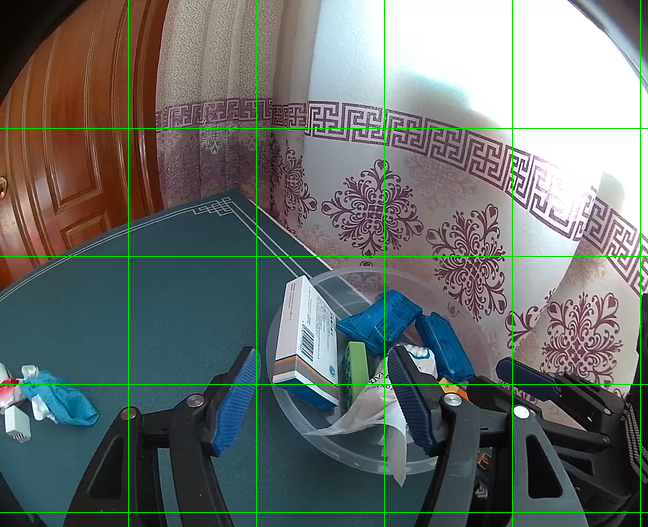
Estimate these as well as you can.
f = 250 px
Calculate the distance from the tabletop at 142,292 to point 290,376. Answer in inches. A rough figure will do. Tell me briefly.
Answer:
Close to 10 inches.
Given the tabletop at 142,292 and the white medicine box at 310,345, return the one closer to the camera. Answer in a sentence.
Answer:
The closer one is the white medicine box.
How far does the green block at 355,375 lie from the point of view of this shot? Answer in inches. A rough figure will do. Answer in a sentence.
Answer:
That's 8 inches.
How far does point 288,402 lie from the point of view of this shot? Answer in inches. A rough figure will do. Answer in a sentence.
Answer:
I'd estimate 6 inches.
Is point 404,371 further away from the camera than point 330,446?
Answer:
No
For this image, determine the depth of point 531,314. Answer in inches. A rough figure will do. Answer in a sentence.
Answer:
I'd say 7 inches.
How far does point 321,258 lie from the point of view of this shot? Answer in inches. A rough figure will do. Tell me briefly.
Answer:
Roughly 14 inches from the viewpoint.
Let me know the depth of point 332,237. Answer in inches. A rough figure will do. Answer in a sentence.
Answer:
Point 332,237 sits about 14 inches away.
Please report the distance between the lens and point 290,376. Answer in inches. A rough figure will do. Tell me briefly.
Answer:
6 inches, roughly.
